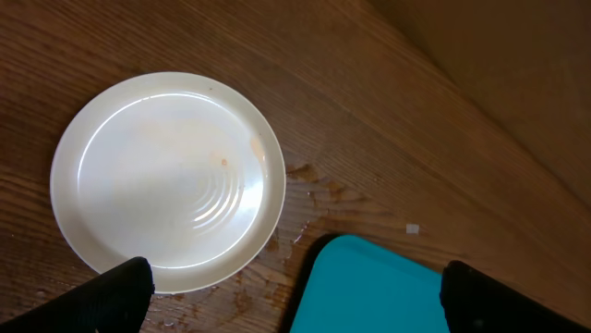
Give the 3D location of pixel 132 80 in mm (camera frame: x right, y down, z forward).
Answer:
(-138, -73, 249)

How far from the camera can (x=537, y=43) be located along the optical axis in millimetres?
377

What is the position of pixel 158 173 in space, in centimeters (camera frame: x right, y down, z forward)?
(-12.4, 0.5, 26.6)

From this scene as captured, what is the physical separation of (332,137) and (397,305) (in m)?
0.24

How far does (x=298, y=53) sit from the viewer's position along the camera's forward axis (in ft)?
1.16

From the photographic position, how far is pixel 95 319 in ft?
0.23

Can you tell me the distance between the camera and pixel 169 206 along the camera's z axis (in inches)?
10.57

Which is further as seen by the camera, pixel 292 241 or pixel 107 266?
pixel 292 241

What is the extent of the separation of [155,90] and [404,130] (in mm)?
325

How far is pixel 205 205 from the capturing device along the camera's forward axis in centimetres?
28.3

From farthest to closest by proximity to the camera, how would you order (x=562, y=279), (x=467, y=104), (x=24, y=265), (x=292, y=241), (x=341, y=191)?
(x=562, y=279), (x=467, y=104), (x=341, y=191), (x=292, y=241), (x=24, y=265)

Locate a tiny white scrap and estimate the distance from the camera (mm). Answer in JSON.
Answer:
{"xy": [413, 228], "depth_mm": 426}

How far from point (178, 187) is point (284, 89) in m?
0.16

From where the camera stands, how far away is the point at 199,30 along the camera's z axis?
298mm

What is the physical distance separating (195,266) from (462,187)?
42.4cm

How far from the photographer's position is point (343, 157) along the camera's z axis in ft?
1.23

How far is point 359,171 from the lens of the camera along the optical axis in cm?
38.6

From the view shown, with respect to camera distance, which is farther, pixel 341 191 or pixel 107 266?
pixel 341 191
